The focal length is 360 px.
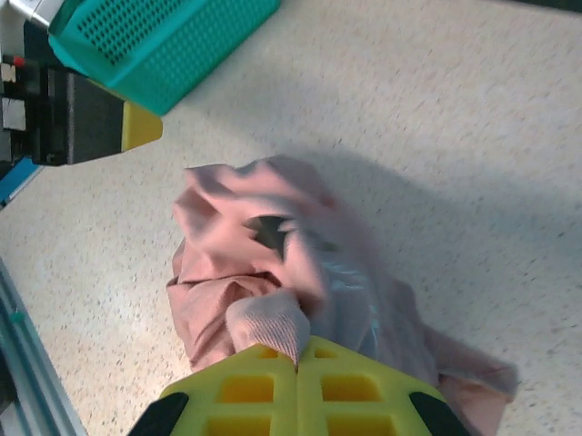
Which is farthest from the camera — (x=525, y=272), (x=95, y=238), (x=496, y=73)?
(x=95, y=238)

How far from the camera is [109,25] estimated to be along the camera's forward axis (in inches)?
24.42

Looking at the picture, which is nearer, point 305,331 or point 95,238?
point 305,331

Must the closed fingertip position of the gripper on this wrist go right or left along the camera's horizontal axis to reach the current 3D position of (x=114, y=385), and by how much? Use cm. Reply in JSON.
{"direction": "left", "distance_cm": 19.8}

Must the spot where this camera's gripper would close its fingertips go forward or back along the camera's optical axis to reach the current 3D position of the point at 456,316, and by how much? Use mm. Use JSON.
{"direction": "forward", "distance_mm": 216}

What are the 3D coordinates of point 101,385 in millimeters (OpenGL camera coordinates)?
(-214, -184, -394)

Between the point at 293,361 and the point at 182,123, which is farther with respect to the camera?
the point at 182,123

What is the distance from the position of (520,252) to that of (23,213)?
697mm

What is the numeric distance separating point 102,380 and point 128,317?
7.1 cm

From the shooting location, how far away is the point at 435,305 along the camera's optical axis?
0.32 meters

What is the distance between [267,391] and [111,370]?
40.5 cm

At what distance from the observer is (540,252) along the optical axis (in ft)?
1.01

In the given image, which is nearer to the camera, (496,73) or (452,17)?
(496,73)

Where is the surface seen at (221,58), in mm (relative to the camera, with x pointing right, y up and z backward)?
(-113, 261, -565)

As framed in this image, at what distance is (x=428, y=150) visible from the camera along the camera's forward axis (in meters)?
0.39

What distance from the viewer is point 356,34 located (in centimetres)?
49.9

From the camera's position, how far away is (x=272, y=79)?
1.694 ft

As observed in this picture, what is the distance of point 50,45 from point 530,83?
0.73 meters

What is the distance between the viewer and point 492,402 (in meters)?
0.28

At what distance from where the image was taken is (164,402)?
0.199ft

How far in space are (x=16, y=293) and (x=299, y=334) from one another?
0.58 meters

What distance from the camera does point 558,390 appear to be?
0.873ft

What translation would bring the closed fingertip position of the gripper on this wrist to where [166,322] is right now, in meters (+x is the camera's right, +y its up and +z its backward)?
(-0.143, -0.079, -0.308)

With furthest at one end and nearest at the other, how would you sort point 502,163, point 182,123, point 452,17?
point 182,123, point 452,17, point 502,163

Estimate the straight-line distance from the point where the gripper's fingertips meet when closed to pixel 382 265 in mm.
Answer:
270

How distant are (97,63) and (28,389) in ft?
1.65

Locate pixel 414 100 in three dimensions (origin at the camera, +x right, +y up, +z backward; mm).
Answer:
(144, 144, -420)
